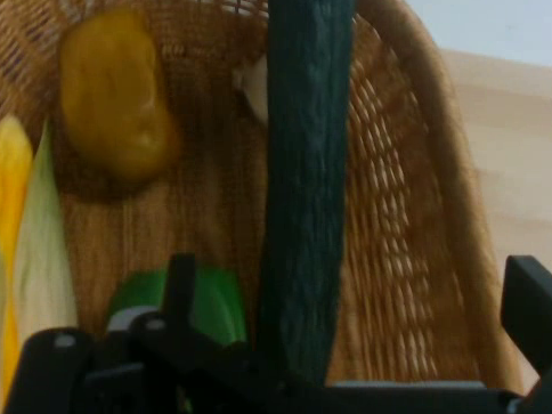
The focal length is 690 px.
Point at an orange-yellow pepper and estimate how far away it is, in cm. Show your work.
Position in the image: (113, 99)
Edges: (89, 19), (139, 181)
Span in the image = √((139 − 89)² + (181 − 19)²) = 170 px
Real span ≈ 8.4 cm
Depth = focal length × real span ÷ span in the image = 690 × 8.4 ÷ 170 = 34.1 cm
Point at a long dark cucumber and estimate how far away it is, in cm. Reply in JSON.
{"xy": [308, 104], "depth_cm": 29.1}
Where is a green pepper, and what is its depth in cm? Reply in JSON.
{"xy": [209, 300], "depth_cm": 31.9}
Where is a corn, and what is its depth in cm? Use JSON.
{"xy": [9, 253], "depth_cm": 31.6}
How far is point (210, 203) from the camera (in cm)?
36.1
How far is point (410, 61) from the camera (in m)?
0.328
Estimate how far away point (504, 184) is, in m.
0.379
